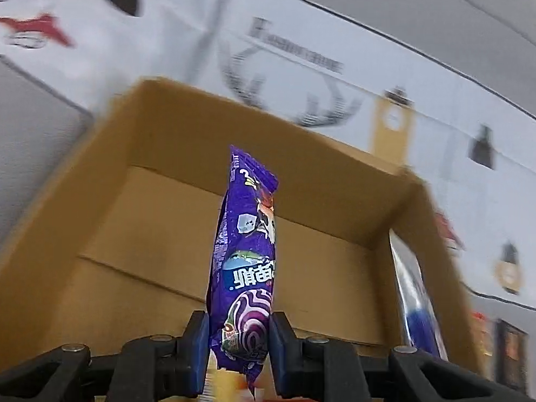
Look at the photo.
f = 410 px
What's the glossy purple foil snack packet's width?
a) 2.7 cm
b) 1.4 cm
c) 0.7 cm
a)
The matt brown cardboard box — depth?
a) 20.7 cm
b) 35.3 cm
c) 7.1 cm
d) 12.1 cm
a)
